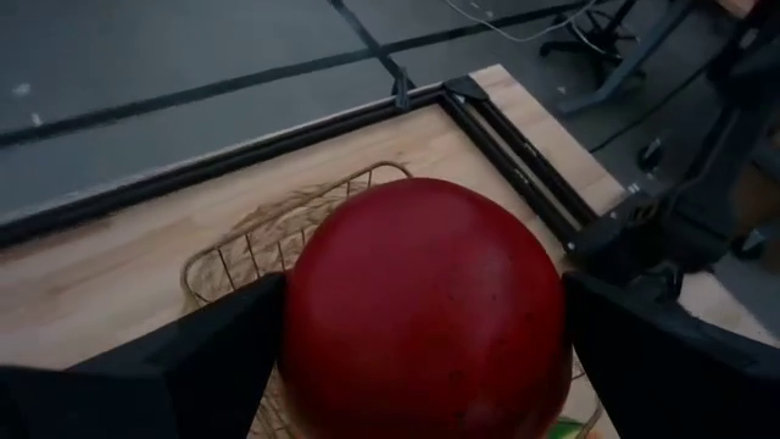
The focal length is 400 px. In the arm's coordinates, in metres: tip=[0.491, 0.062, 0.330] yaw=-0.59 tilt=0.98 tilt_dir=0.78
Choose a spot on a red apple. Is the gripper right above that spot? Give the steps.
Red apple: pixel (419, 310)
Where the gripper would land: (429, 291)
Gap right in the image ≈ -0.012 m
Gap up in the image ≈ -0.016 m
Image right, in the arm's axes = (cos(yaw), sin(yaw)) = (cos(-0.59), sin(-0.59)) = (0.831, -0.556)
Image up, in the arm's axes = (-sin(yaw), cos(yaw)) = (0.556, 0.831)
Move = gap right × image right + gap up × image up = -0.012 × (0.831, -0.556) + (-0.016) × (0.556, 0.831) = (-0.019, -0.007) m
Goal = tip + move = (0.491, 0.062) + (-0.019, -0.007) = (0.472, 0.055) m
Length of the move = √((-0.019)² + (-0.007)²) = 0.02025 m
Lined up (within 0.02 m)? 0.02025 ≥ 0.02, so no
